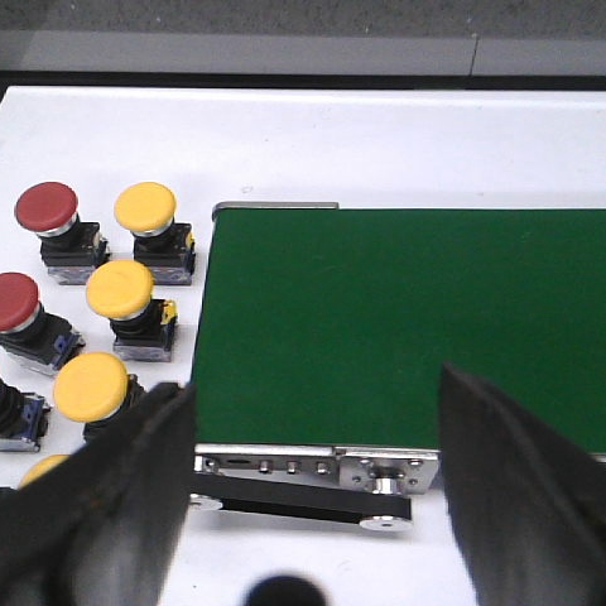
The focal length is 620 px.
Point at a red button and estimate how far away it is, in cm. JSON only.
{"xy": [47, 205], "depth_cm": 39.1}
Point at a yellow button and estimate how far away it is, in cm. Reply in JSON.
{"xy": [91, 384], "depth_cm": 32.2}
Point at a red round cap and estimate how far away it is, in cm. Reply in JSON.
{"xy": [4, 302], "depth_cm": 35.2}
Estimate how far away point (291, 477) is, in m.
0.323
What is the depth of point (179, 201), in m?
0.482
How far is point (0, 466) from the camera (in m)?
0.378
